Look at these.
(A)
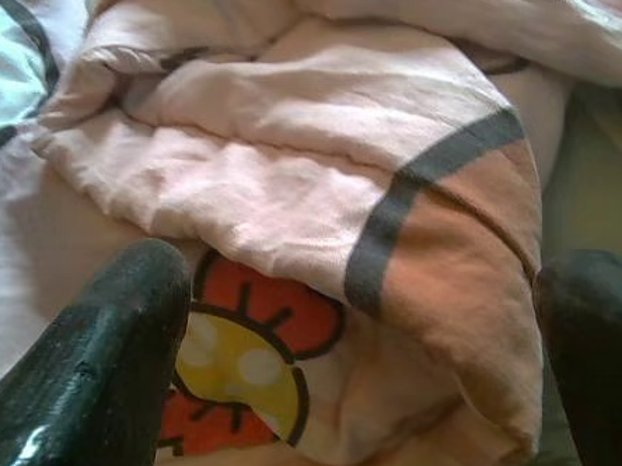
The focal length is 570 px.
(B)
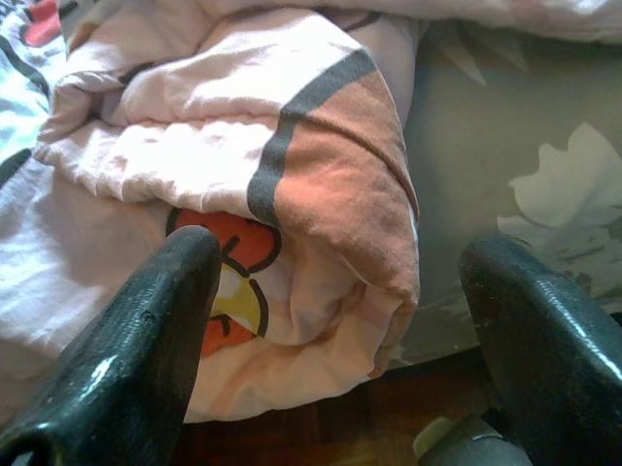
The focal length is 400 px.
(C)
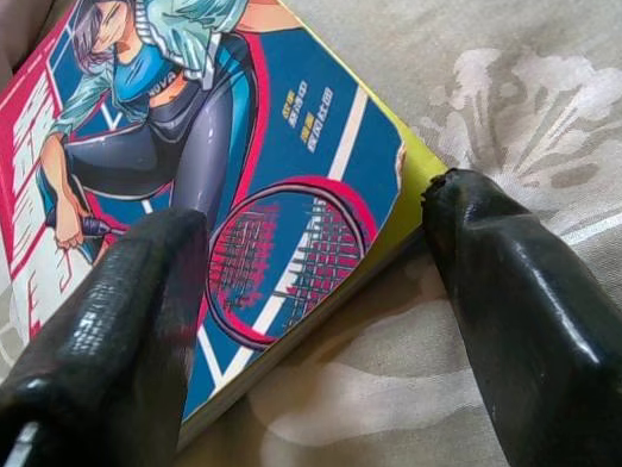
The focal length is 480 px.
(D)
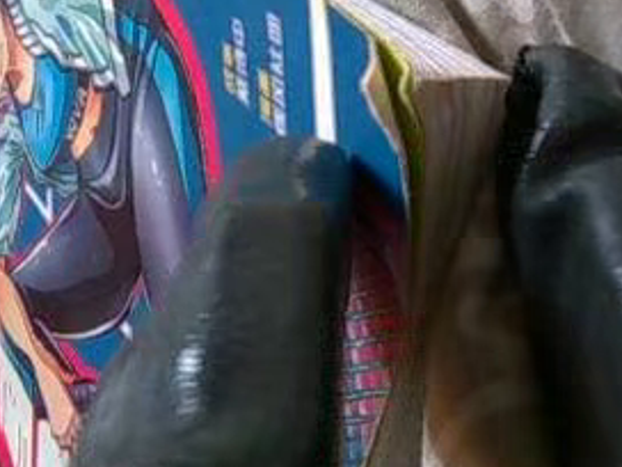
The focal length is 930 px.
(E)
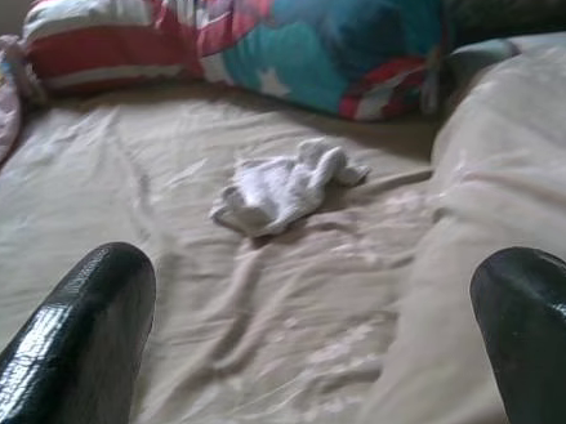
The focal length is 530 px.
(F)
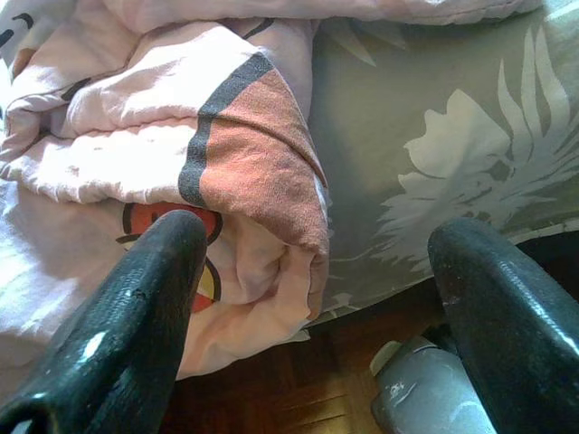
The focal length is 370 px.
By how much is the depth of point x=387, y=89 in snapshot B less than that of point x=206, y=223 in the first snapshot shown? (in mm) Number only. 27
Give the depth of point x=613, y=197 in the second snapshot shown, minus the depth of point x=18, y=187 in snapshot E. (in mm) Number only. -598
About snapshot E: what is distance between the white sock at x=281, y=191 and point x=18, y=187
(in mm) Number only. 431
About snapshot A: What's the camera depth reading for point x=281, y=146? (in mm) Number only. 187
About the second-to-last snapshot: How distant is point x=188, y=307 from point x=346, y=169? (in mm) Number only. 265
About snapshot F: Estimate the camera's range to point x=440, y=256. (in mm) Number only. 94
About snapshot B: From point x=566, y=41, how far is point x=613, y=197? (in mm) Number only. 78
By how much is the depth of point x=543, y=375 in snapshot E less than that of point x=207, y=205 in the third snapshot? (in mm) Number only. 49
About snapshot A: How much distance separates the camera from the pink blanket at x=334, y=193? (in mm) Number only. 167
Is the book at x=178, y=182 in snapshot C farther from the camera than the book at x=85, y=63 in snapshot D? No
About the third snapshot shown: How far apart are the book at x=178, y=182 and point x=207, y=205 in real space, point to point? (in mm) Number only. 15
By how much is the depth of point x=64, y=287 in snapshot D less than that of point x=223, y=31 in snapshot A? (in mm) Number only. 37
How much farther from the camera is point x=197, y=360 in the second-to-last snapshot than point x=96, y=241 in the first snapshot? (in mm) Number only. 228
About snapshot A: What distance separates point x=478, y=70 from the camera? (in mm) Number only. 178
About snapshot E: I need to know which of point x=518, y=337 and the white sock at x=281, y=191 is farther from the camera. white sock at x=281, y=191
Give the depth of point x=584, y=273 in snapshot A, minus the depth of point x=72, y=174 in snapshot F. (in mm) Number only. -114
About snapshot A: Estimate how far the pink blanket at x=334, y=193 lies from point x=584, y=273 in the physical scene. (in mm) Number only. 90
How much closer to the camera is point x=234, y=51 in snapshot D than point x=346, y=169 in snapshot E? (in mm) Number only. 522
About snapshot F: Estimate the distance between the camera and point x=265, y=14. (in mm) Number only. 182
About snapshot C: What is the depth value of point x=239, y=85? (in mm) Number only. 129
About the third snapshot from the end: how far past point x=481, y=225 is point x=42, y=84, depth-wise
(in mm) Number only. 97
